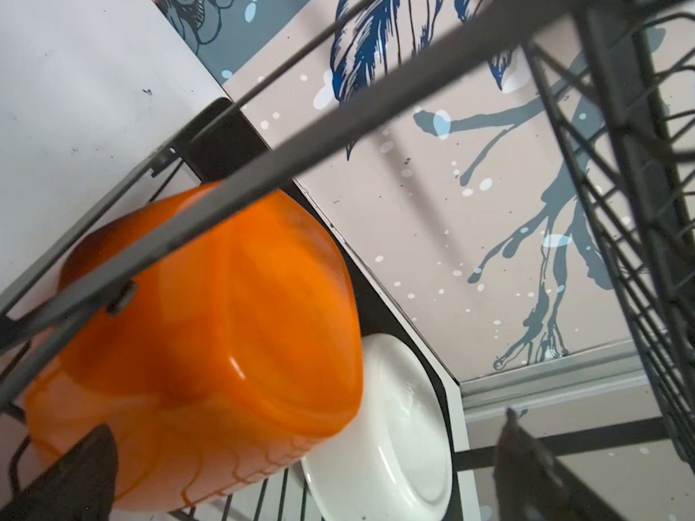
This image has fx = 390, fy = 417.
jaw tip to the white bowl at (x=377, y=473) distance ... 13.0 cm.
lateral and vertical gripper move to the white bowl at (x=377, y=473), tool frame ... 3.7 cm to the right and 10.9 cm down.
